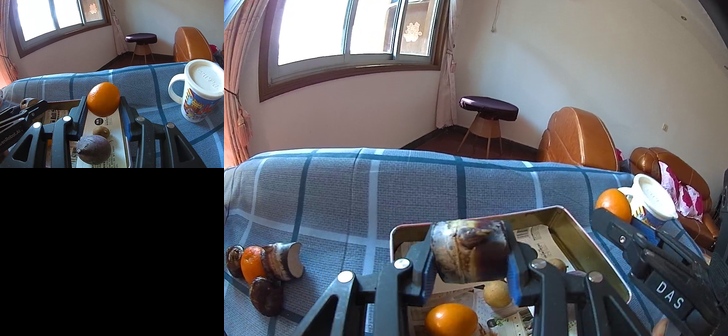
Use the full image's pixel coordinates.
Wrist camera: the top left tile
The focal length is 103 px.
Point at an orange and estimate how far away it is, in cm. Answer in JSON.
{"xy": [103, 99], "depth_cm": 10.4}
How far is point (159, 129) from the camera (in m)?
0.07
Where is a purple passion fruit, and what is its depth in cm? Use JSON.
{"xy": [94, 149], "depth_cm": 10.7}
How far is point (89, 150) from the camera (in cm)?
10.5
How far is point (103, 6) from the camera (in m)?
1.83
